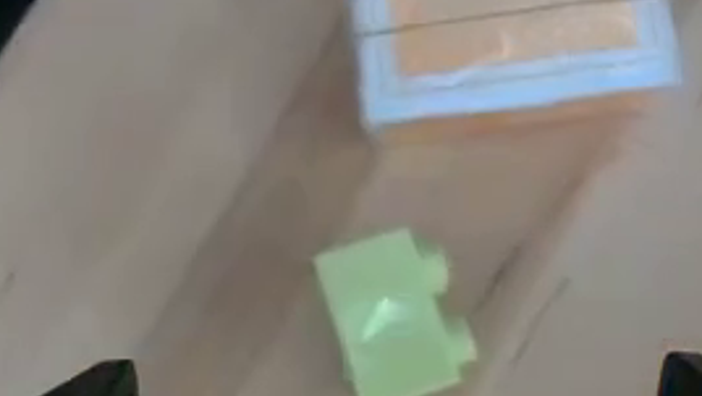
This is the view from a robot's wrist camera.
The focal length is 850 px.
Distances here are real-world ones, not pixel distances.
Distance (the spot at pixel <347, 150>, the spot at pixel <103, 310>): 7 centimetres
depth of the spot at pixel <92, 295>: 20 centimetres
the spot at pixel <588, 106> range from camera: 19 centimetres
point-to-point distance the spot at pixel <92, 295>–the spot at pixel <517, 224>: 10 centimetres
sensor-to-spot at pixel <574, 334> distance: 19 centimetres
